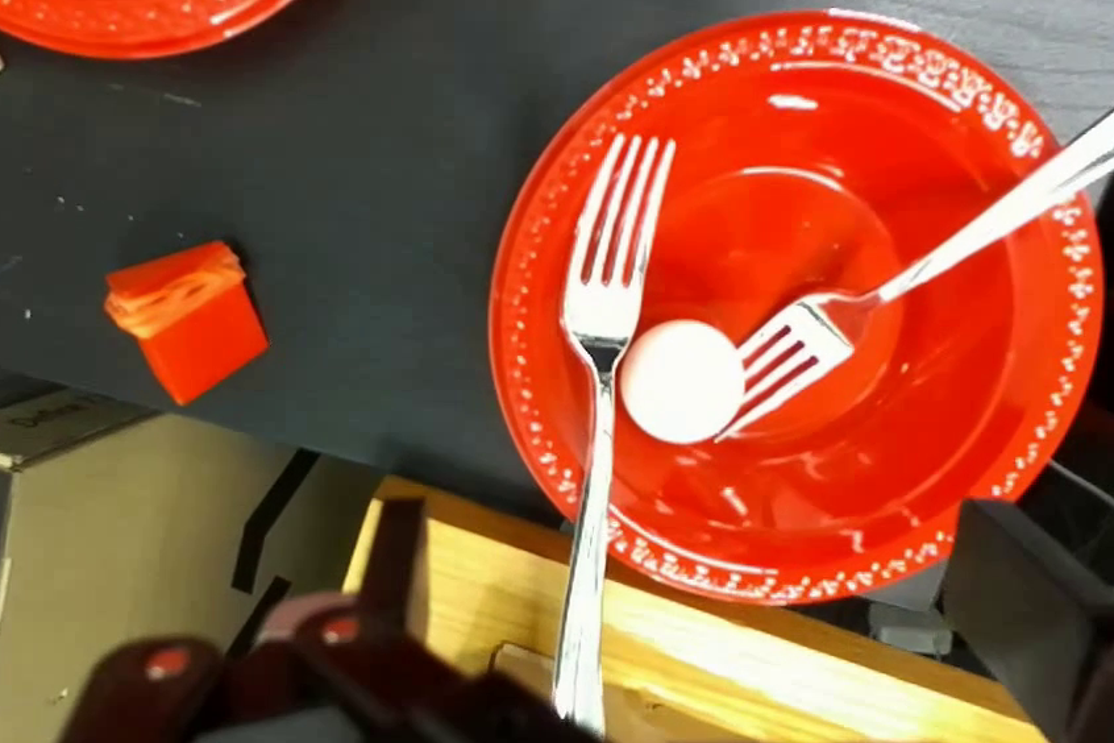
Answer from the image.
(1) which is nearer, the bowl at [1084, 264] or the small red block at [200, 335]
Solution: The bowl.
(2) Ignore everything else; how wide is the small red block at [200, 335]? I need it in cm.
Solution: 4.4 cm.
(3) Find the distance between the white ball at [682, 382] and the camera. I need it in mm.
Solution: 313 mm.
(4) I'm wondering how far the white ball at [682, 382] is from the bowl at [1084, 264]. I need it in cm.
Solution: 11.8 cm.
